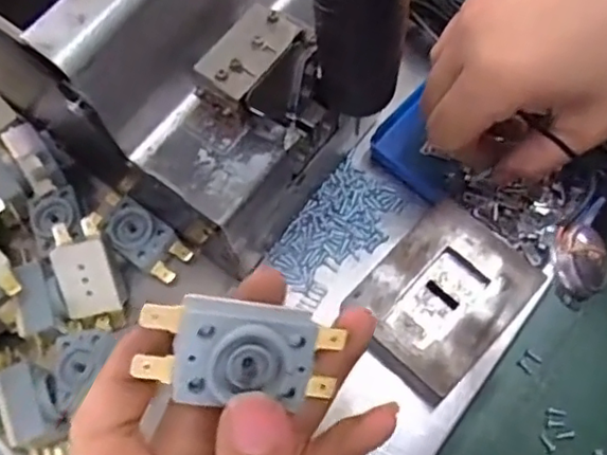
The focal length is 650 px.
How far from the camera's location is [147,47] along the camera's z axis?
278mm

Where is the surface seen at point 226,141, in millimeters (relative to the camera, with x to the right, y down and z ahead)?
(-34, -38, 284)

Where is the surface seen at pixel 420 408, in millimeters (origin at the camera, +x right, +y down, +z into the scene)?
(58, 91, 324)

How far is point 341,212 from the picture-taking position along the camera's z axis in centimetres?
35.1

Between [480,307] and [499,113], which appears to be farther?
[480,307]

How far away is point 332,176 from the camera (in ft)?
1.175

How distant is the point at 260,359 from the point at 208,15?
0.556 feet

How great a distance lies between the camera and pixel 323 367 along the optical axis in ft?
0.623

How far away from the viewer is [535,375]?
34.0 centimetres

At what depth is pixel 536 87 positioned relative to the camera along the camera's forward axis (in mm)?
253

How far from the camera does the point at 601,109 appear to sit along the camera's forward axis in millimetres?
265

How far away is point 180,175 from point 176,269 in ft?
0.274

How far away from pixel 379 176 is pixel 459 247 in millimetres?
68

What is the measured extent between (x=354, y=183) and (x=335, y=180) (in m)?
0.011

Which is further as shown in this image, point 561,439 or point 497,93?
point 561,439

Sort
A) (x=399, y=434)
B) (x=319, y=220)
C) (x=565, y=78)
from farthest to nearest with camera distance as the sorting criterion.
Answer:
(x=319, y=220), (x=399, y=434), (x=565, y=78)

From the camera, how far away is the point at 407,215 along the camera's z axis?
35.3 cm

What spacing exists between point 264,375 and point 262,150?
0.130 metres

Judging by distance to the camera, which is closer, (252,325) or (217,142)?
(252,325)

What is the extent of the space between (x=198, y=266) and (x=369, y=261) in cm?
9.2

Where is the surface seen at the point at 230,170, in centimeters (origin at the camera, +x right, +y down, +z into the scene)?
(-3.1, -2.4, 28.0)

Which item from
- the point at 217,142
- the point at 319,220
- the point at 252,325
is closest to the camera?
the point at 252,325

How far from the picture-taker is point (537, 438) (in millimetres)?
329
